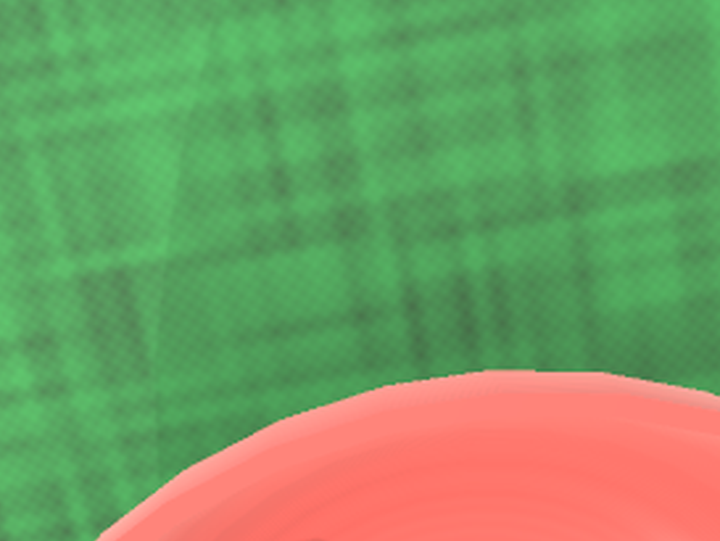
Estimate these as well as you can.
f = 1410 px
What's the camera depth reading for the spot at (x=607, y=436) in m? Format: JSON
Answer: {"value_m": 0.210}
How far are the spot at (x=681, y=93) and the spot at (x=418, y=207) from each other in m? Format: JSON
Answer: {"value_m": 0.044}
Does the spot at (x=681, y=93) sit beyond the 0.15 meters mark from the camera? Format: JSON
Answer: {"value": true}
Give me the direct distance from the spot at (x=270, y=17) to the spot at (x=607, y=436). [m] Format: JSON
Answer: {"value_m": 0.080}
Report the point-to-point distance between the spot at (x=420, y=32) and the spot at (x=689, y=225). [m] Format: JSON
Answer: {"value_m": 0.052}
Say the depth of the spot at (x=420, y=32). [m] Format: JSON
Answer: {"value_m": 0.215}
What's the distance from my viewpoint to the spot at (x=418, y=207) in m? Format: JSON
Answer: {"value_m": 0.222}
